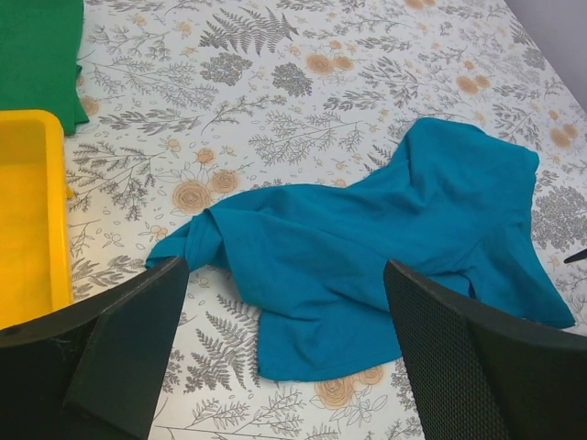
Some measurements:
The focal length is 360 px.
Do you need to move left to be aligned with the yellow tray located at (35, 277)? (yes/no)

Yes

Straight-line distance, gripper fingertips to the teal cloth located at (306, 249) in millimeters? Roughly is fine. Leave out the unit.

201

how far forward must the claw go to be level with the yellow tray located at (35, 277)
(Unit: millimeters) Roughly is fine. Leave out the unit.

79

